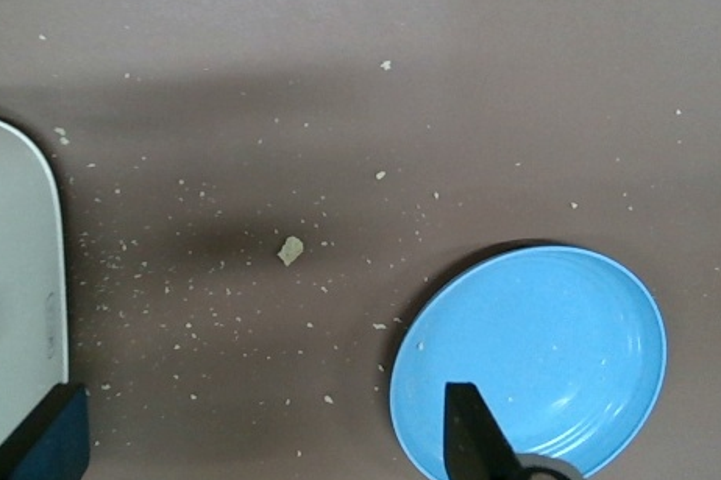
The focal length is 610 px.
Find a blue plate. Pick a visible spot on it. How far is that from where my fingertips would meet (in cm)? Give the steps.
Where the fingertips would meet: at (268, 395), depth ≈ 16.4 cm
Blue plate: at (556, 331), depth ≈ 42.5 cm
Ahead = object depth - fingertip depth = 42.5 - 16.4 = 26.1 cm
Right of the fingertips ≈ 18.7 cm
Down from the fingertips ≈ 5.3 cm
Total distance = sqrt(ahead^2 + right^2 + down^2) = sqrt(26.1^2 + 18.7^2 + 5.3^2) = 32.5 cm
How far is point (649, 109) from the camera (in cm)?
39.6
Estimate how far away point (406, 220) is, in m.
0.396
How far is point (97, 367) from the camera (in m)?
0.397
